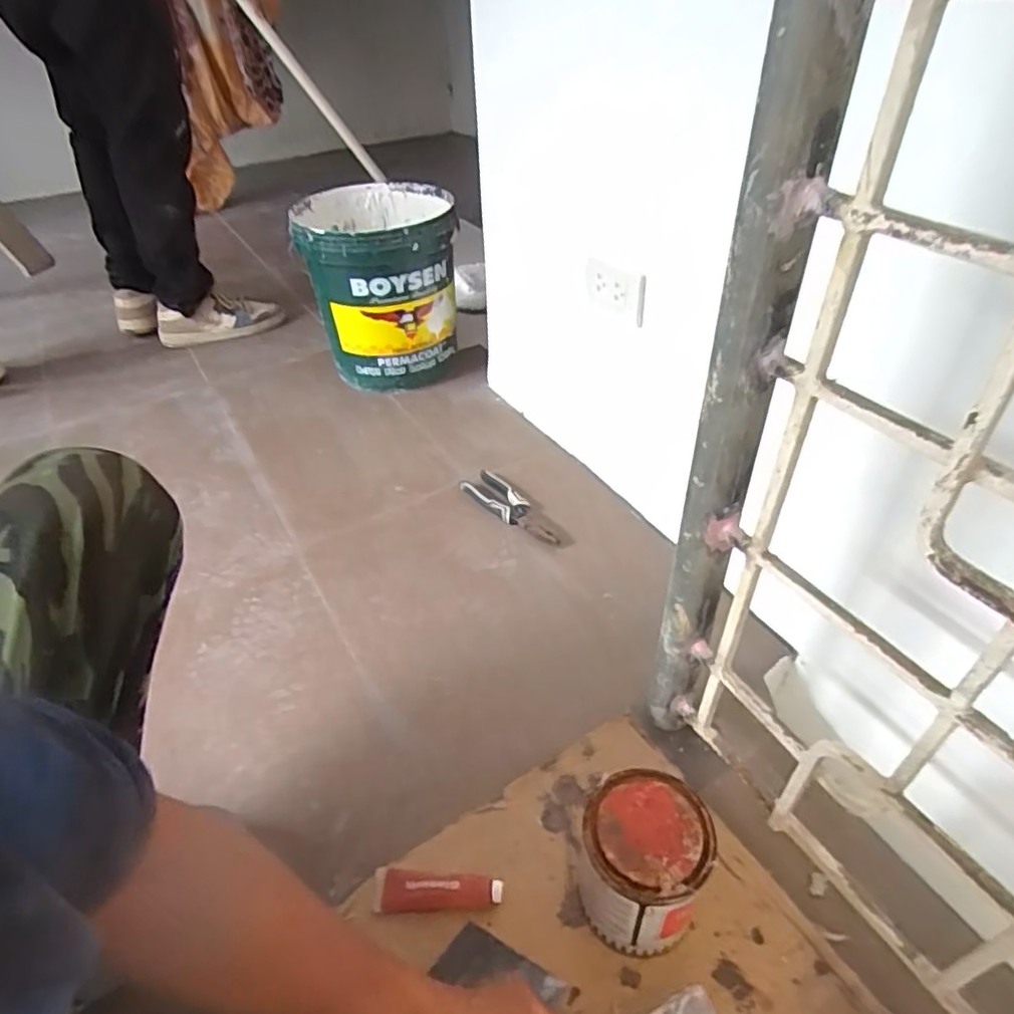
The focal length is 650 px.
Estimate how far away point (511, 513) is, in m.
0.986
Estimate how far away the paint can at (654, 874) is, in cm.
55.0
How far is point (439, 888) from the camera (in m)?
0.586
